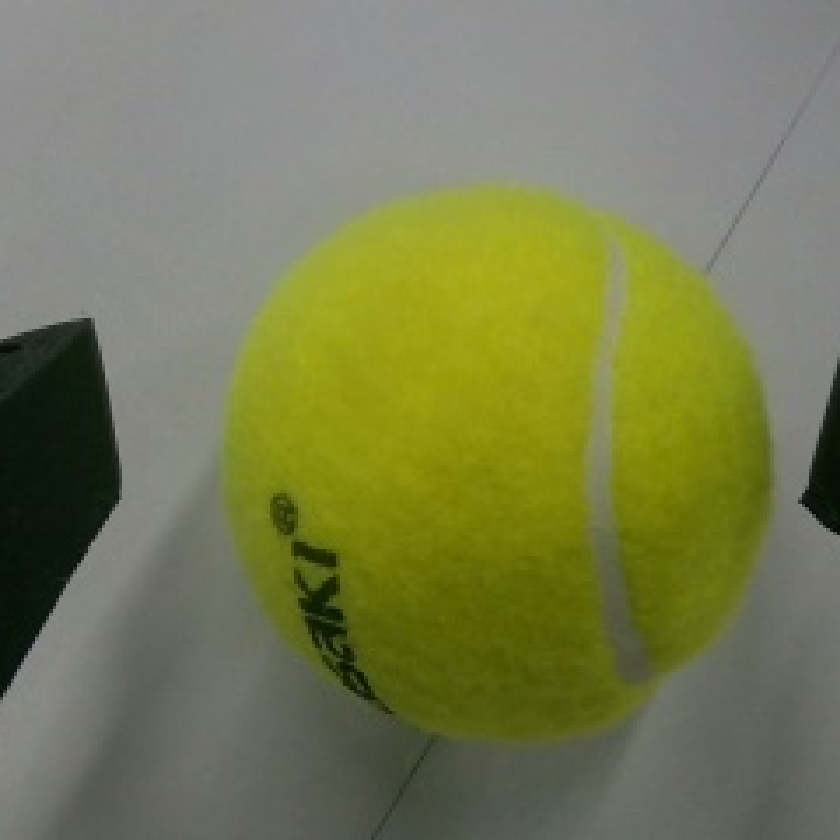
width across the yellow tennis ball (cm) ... 5.6
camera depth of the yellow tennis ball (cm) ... 6.4
